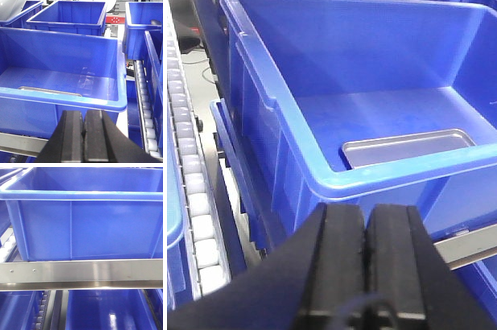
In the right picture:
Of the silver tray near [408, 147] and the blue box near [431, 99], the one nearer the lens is the silver tray.
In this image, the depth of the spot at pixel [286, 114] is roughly 34.8 cm.
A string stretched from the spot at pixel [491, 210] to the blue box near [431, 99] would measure 29.6 cm.
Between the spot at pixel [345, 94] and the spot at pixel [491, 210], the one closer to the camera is the spot at pixel [491, 210].
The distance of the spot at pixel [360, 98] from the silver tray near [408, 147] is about 14.3 cm.
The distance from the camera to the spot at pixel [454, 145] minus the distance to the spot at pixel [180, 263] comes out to 30.9 cm.
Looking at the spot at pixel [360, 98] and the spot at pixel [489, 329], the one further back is the spot at pixel [360, 98].
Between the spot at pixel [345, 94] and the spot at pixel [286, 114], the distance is 35.7 cm.
